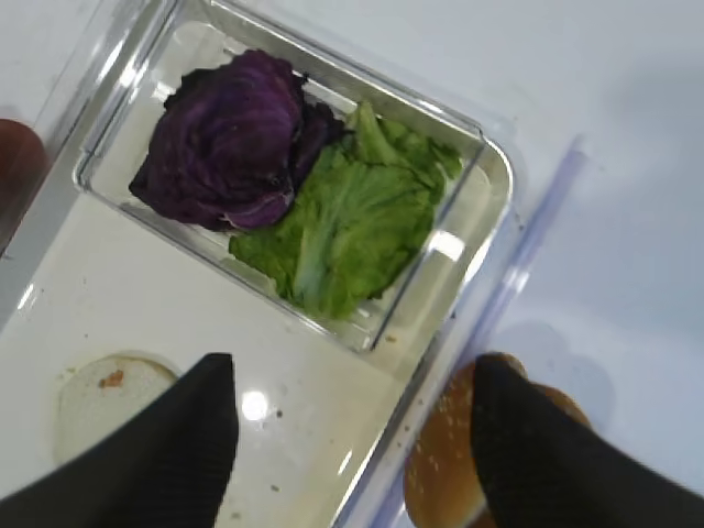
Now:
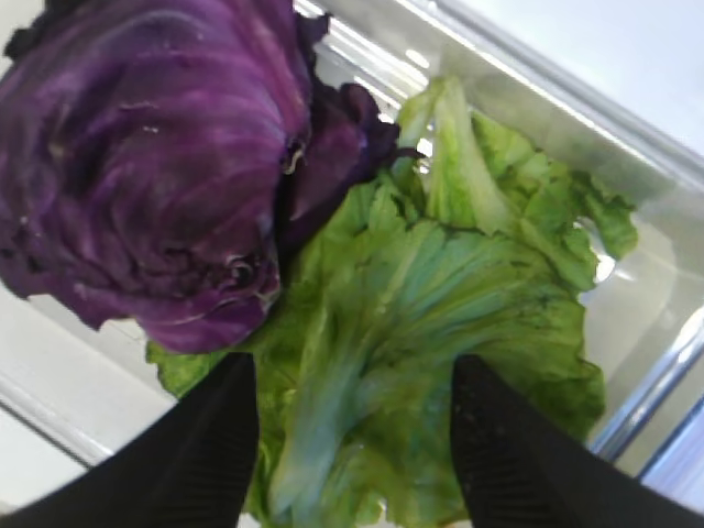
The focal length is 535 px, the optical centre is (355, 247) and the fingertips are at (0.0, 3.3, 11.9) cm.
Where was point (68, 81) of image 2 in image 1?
[198, 109]
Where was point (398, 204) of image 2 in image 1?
[345, 155]
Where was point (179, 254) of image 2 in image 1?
[248, 178]
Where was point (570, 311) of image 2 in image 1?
[425, 195]
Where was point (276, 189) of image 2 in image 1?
[289, 148]
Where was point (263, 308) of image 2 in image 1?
[286, 202]
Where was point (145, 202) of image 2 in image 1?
[232, 159]
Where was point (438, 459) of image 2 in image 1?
[371, 265]
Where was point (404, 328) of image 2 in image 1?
[351, 210]
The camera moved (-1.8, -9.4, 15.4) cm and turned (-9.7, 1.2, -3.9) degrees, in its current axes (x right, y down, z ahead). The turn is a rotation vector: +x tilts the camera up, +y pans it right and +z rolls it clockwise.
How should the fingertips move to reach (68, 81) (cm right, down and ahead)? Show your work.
Same point in image 1: (198, 109)
Lens distortion: small
With the camera's turn undone = (198, 109) rotated by (9.7, -1.2, 3.9) degrees = (189, -6)
Shift in x = 189 - 68 = 121 px
Pixels from centre = 189 - 355 = -166 px
Depth = (focal length * move right - pixels from centre * move ahead) / shift = (535 * (-1.8) - (-166) * 15.4) / 121 = (-963 - (-2556.4)) / 121 = 1593.4 / 121 = 13.2 cm
Right of the camera = (x - centre x) * depth / focal length = (68 - 355) * 13.2 / 535 = -7.1 cm
Down from the camera = (y - centre y) * depth / focal length = (81 - 247) * 13.2 / 535 = -4.1 cm
From the fingertips = (right, down, depth) - fingertips = (-7.1, -4.1, 13.2) - (0.0, 3.3, 11.9) = (-7.1, -7.4, 1.3) cm
Between the fingers? no
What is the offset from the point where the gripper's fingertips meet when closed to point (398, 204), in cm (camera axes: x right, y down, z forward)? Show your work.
Same point in image 1: (345, 155)
Lens distortion: small
With the camera's turn undone = (345, 155) rotated by (9.7, -1.2, 3.9) degrees = (343, 57)
Shift in y = 57 - 204 = -147 px
Pixels from centre = 57 - 247 = -190 px
Depth = (focal length * move down - pixels from centre * move ahead) / shift = (535 * (-9.4) - (-190) * 15.4) / (-147) = (-5029 - (-2926)) / (-147) = -2103 / (-147) = 14.3 cm
Right of the camera = (x - centre x) * depth / focal length = (398 - 355) * 14.3 / 535 = 1.1 cm
Down from the camera = (y - centre y) * depth / focal length = (204 - 247) * 14.3 / 535 = -1.1 cm
From the fingertips = (right, down, depth) - fingertips = (1.1, -1.1, 14.3) - (0.0, 3.3, 11.9) = (1.1, -4.4, 2.4) cm
Between the fingers? no
